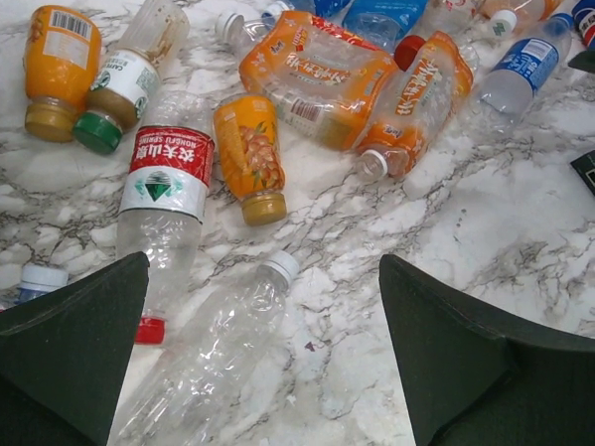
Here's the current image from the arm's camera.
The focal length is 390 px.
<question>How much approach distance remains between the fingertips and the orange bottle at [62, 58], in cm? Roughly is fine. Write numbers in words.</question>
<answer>Twenty-five centimetres</answer>
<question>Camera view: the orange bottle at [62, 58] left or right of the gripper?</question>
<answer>Left</answer>
